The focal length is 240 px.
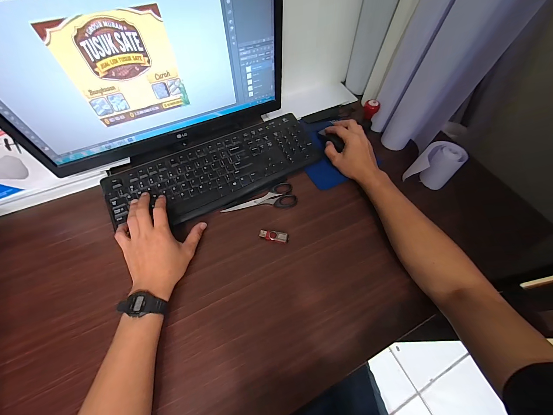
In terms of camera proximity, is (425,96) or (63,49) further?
(425,96)

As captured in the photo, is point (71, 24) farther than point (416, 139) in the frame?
No

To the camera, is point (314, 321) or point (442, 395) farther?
point (442, 395)

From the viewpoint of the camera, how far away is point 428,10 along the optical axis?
40.0 centimetres

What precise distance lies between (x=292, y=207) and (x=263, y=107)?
0.28 meters

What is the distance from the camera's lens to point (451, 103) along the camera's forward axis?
0.46 metres

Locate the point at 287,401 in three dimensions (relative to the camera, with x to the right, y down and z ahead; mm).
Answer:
(17, 287, 350)

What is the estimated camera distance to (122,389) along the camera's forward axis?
11.05 inches

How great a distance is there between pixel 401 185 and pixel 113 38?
0.58 metres

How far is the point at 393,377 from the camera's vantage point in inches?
41.17

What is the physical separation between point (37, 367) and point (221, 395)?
0.28 metres

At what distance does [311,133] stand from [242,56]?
23.5 cm

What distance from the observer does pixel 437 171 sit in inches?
19.69

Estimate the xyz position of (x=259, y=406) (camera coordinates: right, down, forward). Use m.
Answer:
(-0.025, 0.285, 0.337)

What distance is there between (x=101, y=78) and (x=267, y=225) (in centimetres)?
34.4

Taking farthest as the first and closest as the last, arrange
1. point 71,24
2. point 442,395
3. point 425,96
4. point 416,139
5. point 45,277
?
point 442,395
point 416,139
point 425,96
point 45,277
point 71,24

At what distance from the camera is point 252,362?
35.3cm

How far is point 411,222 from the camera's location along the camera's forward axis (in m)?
0.41

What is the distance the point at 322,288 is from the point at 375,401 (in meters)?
0.27

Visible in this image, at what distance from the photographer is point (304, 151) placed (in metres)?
0.54

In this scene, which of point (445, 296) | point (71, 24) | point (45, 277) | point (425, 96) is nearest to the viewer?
point (71, 24)

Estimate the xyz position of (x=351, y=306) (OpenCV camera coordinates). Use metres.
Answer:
(0.130, 0.170, 0.405)

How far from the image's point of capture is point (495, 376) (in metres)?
0.28
